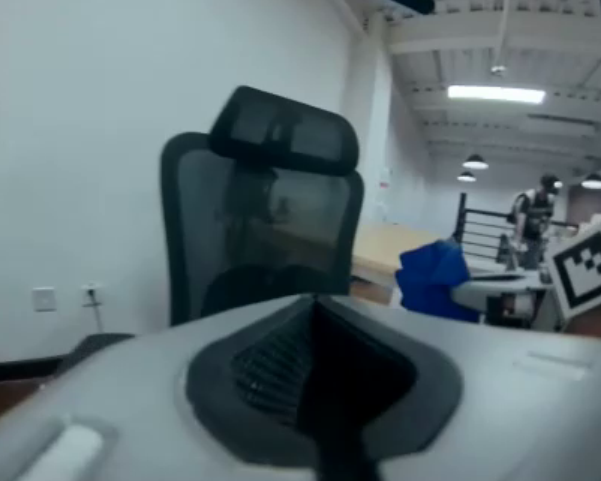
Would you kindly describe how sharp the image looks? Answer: The image looks rather soft and blurry.
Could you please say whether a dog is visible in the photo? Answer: No, there is no dog visible in the photo.
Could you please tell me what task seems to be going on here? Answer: No clear task is visible, as the camera simply faces an office chair in a workspace.
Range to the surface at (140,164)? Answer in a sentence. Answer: That's 67.9cm.
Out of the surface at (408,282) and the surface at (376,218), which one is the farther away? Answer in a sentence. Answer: I think the surface at (376,218).
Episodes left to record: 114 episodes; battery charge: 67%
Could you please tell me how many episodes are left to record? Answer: There are 114 episodes left to record.
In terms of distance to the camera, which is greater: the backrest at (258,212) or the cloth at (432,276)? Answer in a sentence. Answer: I'd go with the backrest.
